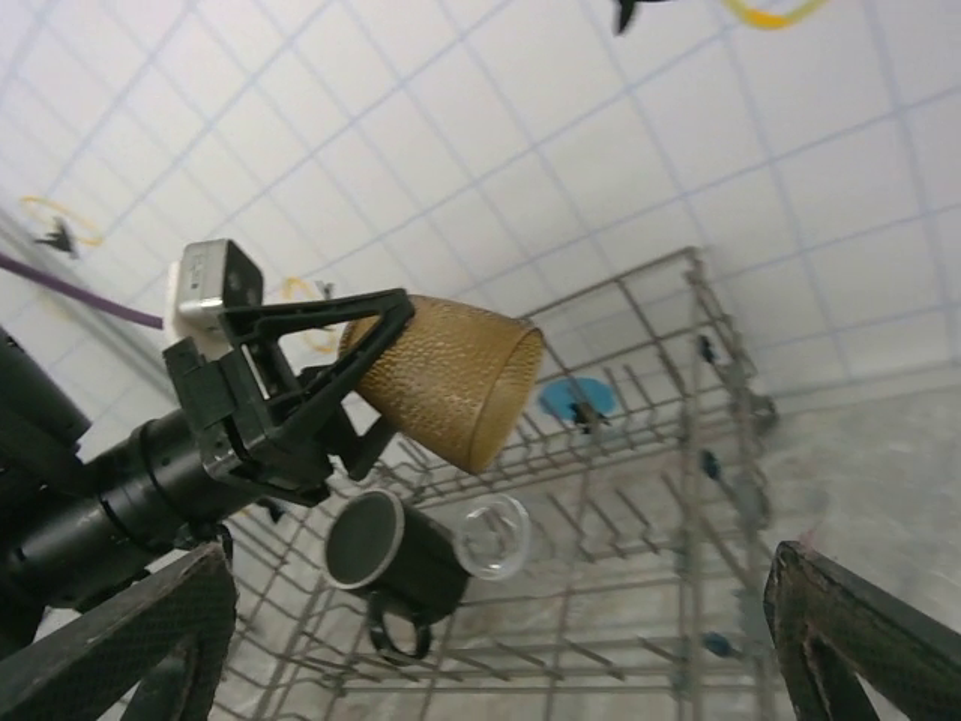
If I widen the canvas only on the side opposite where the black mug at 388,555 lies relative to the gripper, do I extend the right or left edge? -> Right.
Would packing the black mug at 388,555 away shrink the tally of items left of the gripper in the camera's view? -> Yes.
